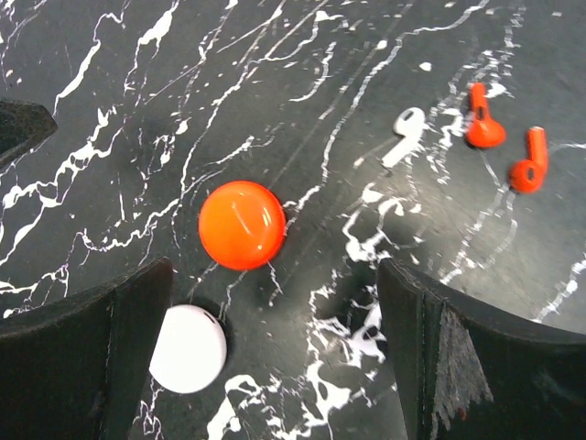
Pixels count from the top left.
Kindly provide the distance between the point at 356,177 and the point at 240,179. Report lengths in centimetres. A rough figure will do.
About 7 centimetres.
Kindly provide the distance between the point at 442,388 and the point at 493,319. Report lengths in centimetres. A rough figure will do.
About 2 centimetres.
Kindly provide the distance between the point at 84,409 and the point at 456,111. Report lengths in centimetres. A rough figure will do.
About 20 centimetres.
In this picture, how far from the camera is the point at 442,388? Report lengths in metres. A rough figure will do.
About 0.09 metres.
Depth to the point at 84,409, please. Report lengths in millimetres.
About 82 millimetres.
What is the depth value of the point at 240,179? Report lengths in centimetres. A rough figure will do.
About 22 centimetres.
